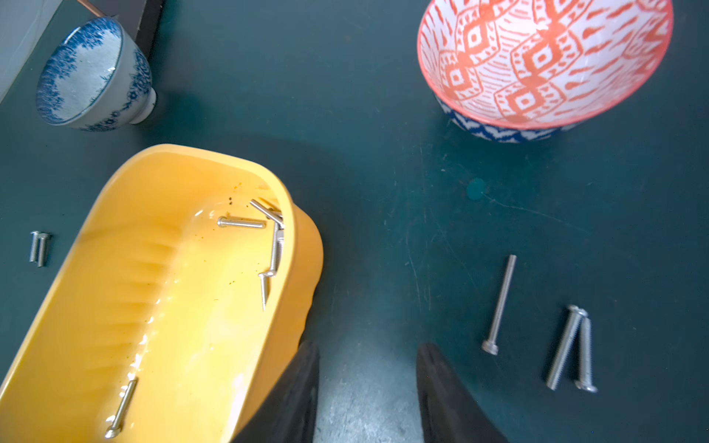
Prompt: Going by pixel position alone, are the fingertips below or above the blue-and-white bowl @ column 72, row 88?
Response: Below.

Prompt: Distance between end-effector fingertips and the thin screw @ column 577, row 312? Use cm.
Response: Around 12.8 cm.

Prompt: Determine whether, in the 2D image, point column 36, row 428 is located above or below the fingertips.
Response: Below.

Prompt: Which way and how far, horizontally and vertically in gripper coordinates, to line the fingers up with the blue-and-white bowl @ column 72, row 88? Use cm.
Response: 32.6 cm to the left / 8.4 cm up.

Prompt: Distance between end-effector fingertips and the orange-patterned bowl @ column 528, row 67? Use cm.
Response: Around 20.8 cm.

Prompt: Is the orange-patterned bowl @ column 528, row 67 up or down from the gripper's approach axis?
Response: Up.

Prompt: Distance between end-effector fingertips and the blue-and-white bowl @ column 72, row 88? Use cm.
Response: Around 41.5 cm.

